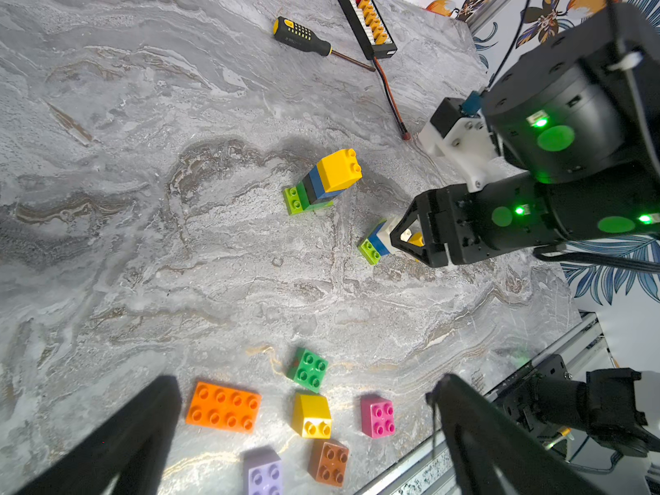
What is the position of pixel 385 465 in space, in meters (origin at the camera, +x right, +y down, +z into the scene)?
(0.062, 0.236, 0.339)

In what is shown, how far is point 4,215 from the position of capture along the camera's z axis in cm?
21.1

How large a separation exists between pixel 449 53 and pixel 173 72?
24.02 inches

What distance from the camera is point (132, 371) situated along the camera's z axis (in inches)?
9.27

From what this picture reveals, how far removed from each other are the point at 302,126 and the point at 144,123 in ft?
0.64

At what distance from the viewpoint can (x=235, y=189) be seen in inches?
12.42

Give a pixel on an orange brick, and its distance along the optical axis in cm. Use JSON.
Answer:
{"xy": [224, 406], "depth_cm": 25.7}

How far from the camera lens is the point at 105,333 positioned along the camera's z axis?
0.23m

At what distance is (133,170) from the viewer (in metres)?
0.27

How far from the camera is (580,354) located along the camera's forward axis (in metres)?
0.60

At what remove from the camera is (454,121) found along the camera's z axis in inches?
11.13

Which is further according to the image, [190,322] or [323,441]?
[323,441]

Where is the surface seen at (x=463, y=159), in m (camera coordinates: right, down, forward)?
(0.134, -0.084, 0.287)

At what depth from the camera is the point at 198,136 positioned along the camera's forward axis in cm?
30.6

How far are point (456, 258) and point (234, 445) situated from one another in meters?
0.27

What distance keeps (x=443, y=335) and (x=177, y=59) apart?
49.6cm

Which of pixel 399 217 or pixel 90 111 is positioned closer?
pixel 90 111
